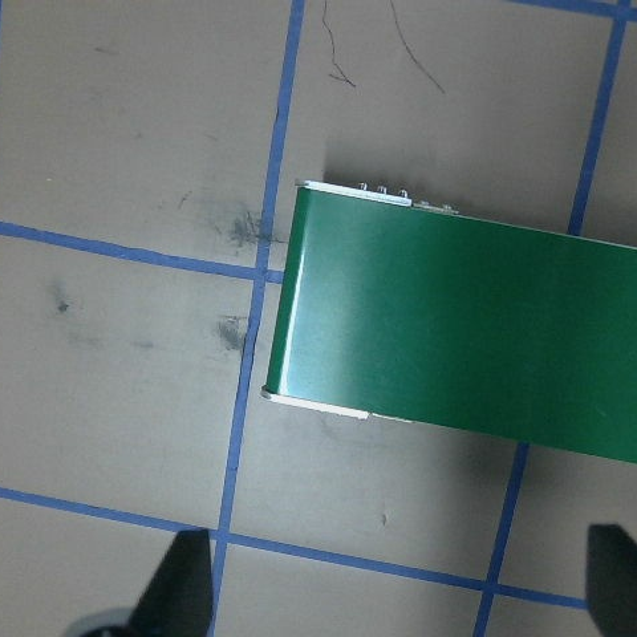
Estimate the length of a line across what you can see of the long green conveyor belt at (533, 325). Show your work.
Real span ≈ 14.4 cm
Endpoints: (514, 438), (550, 234)
Span in pixels = √((550 − 514)² + (438 − 234)²) = 207 px
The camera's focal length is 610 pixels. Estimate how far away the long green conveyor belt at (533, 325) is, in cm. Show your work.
Depth = focal length × real span / span in pixels = 610 × 14.4 / 207 = 42.4 cm
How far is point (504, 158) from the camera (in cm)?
47.7
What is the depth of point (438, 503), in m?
0.525
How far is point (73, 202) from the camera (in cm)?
50.5
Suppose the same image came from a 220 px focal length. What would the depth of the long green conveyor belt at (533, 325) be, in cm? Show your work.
Depth = focal length × real span / span in pixels = 220 × 14.4 / 207 = 15.3 cm
